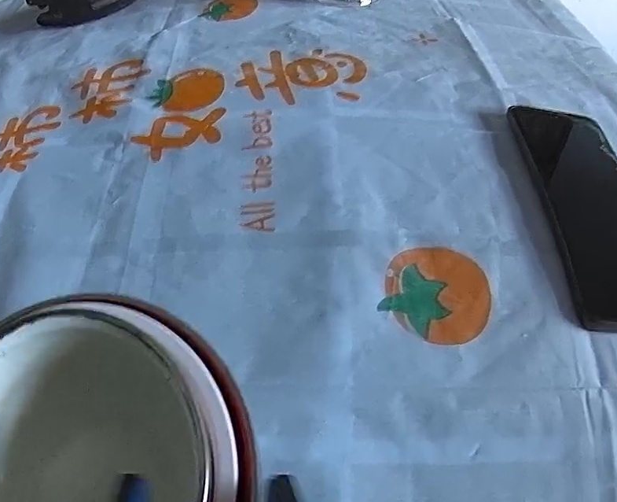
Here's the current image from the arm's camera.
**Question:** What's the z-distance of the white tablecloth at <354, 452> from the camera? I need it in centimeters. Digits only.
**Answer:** 17.7

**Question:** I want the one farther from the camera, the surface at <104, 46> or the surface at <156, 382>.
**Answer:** surface at <104, 46>

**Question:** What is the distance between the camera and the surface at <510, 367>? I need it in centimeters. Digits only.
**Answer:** 19.8

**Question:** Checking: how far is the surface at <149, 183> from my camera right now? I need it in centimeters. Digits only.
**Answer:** 27.2

